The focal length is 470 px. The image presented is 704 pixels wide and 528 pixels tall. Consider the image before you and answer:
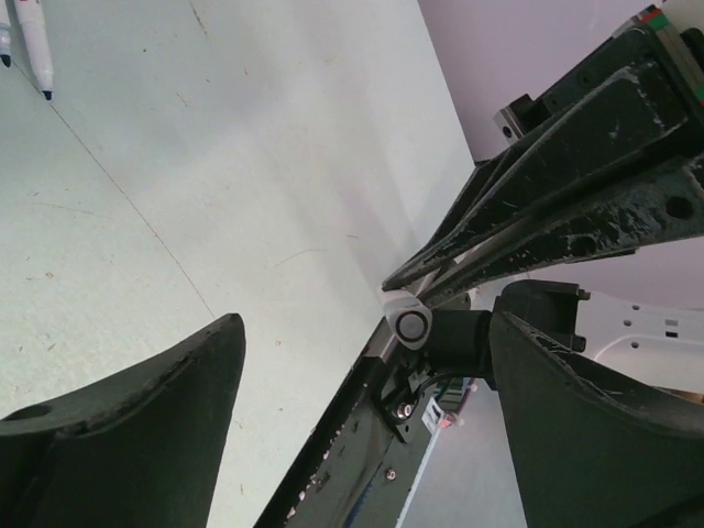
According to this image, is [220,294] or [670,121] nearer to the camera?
[670,121]

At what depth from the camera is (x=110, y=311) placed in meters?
0.242

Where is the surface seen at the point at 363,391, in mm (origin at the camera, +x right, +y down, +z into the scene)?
(10, 105, 391)

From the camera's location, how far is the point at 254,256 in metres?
0.317

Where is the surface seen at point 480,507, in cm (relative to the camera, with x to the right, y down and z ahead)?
(15.2, 28.8, 54.9)

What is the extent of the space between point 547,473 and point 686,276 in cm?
68.6

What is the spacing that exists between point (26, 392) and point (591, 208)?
239 mm

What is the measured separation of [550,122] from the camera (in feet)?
0.538

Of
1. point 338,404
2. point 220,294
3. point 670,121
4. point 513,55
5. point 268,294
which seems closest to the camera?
point 670,121

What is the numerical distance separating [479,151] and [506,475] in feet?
1.466

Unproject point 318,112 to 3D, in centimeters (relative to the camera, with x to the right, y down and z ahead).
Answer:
(-2.6, -12.1, 38.0)

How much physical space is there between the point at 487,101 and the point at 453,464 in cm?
45.2

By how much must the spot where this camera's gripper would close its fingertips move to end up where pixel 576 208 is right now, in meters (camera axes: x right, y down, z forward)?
(0.071, -0.037, 0.005)

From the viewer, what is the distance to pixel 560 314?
1.219 ft

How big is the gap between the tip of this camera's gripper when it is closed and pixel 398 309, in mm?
47

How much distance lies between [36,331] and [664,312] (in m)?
0.400

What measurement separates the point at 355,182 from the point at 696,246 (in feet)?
1.633

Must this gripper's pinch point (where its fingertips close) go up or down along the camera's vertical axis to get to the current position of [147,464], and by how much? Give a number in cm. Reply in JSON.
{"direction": "down", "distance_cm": 1.8}

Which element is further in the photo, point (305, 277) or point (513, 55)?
point (513, 55)

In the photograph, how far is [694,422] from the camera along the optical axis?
0.061 m

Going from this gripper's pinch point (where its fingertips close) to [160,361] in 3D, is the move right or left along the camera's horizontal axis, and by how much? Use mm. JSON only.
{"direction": "left", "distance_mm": 46}

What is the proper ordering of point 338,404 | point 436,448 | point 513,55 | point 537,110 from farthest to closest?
1. point 513,55
2. point 436,448
3. point 338,404
4. point 537,110

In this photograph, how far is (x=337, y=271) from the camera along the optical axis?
15.09 inches

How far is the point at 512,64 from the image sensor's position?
0.574 m

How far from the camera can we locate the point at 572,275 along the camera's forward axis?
716 millimetres

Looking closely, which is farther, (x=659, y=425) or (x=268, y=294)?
(x=268, y=294)

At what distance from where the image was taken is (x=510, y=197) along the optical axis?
164 millimetres
